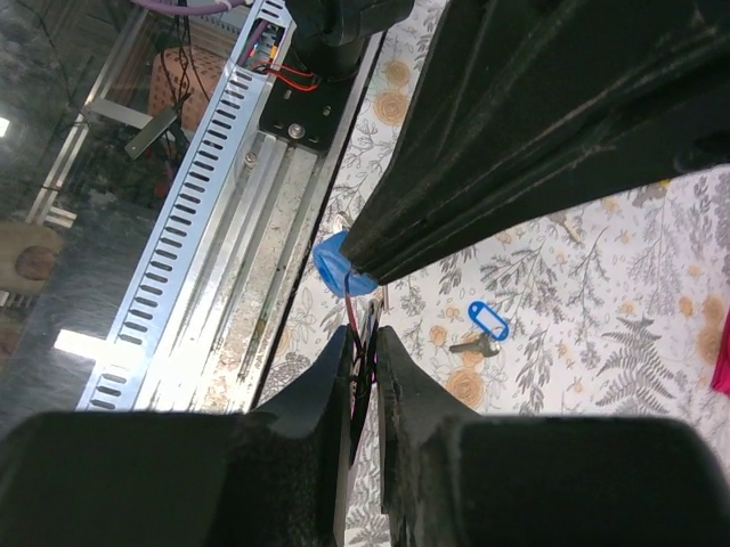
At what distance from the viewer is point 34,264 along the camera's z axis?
1.181ft

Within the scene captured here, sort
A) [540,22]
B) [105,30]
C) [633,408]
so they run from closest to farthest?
[540,22] < [105,30] < [633,408]

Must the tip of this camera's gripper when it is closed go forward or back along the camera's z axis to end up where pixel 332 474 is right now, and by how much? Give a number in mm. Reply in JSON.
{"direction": "back", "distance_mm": 68}

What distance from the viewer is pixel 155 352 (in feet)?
1.217

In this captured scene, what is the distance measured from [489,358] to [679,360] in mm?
232

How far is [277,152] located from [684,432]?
0.424 m

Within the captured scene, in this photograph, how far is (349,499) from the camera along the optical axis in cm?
38.9

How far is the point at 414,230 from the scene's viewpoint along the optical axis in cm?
10.5

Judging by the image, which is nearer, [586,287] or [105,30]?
[105,30]

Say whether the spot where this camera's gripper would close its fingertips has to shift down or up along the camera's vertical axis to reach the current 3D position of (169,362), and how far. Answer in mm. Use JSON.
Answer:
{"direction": "down", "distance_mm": 52}

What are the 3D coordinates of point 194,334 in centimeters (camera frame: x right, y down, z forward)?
(-14.9, 4.8, 38.0)

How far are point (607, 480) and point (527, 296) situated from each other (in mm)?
452

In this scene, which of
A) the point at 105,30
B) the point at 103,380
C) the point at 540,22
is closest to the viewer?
the point at 540,22

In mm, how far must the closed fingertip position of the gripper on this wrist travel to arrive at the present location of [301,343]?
261

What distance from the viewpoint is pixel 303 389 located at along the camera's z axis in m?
0.090

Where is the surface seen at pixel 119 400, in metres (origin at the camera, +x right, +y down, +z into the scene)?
(-0.203, 0.099, 0.359)

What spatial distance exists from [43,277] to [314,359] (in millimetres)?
232

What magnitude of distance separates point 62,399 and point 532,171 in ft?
1.306

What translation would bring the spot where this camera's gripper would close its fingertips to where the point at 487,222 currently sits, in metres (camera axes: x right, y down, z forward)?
(0.027, -0.031, -0.051)

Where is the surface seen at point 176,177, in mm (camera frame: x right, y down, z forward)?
(-172, -90, 396)

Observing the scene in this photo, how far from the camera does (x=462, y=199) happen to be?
9.5 cm

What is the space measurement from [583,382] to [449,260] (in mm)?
189

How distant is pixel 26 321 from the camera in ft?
1.157

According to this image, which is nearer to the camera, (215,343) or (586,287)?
(215,343)

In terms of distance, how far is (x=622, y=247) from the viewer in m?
0.495

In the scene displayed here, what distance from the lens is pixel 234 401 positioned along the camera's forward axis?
1.245 feet

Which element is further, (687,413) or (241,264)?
(687,413)
